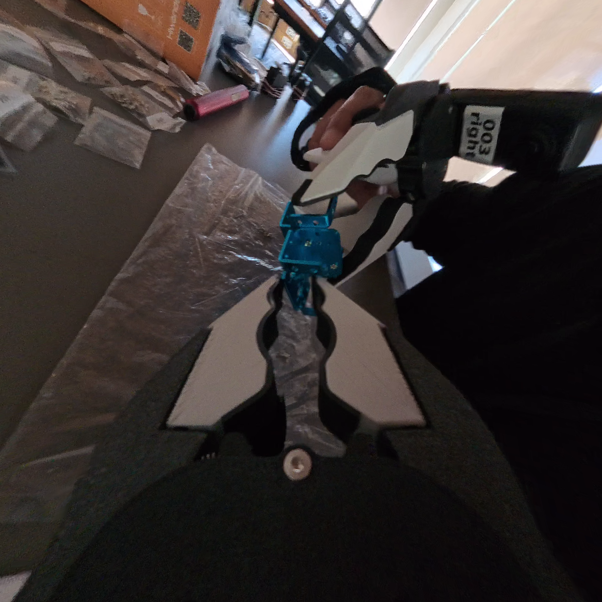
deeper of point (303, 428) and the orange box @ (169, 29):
The orange box @ (169, 29).
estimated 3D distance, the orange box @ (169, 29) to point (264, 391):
43.1cm.
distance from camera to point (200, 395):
7.0cm.
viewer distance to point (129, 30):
29.1cm.
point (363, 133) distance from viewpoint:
14.2cm.
